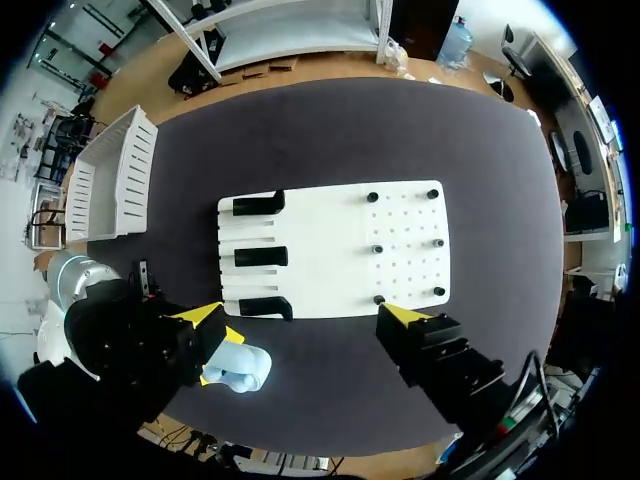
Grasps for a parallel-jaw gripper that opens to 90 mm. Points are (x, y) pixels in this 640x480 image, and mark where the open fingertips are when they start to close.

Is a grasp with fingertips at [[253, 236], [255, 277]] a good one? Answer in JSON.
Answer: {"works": true}

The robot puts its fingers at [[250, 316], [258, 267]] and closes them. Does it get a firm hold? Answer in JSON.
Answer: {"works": false, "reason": "finger_hits_object"}

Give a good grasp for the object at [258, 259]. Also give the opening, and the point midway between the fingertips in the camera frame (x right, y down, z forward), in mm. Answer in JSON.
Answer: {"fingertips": [[264, 238], [266, 273]], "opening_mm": 41, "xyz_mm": [-49, 27, 246]}

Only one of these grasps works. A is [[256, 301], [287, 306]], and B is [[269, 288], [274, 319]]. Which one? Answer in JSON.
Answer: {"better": "B", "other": "too_narrow"}

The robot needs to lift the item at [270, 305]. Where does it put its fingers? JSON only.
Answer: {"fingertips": [[267, 287], [272, 320]]}

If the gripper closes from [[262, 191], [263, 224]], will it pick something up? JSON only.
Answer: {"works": true}

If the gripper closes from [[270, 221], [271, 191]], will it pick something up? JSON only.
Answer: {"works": true}

